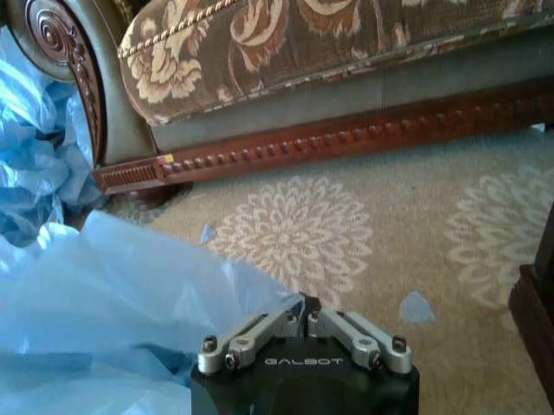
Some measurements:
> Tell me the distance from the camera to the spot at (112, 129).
85.1 cm
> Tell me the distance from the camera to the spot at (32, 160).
98.3 cm
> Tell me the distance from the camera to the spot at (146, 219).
98.1 cm
